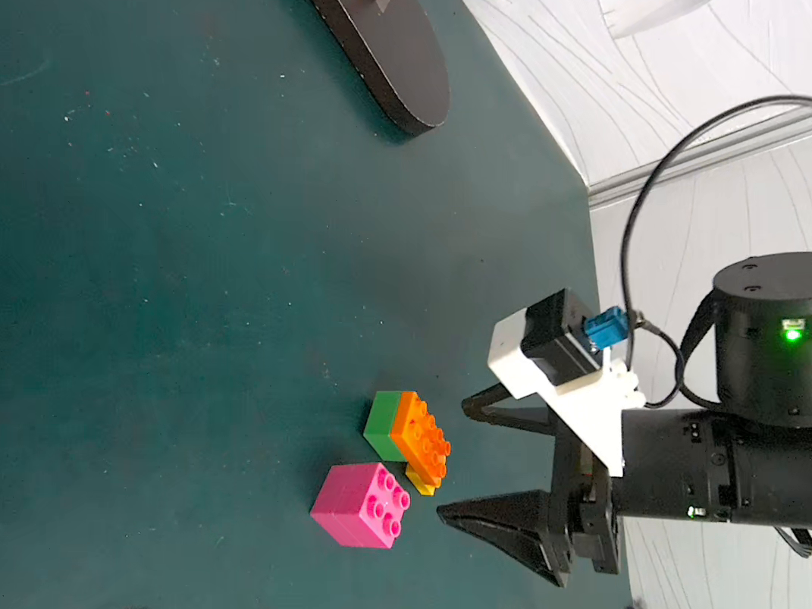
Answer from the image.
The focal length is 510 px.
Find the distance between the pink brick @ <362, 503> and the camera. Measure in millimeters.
roughly 260 mm

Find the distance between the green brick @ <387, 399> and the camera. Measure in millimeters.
roughly 323 mm

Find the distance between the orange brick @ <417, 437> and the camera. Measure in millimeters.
roughly 316 mm

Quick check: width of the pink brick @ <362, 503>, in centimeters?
roughly 4.6 cm

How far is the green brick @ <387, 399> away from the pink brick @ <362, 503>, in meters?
roughly 0.078 m

